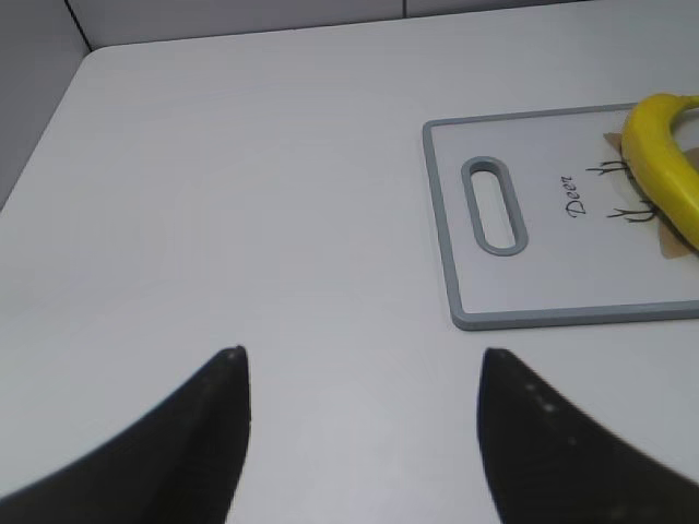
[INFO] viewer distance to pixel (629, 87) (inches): 20.8
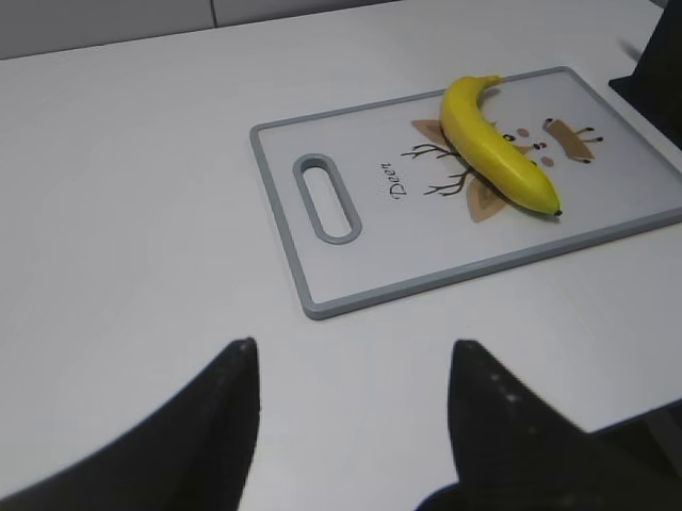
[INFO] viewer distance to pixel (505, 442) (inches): 3.3
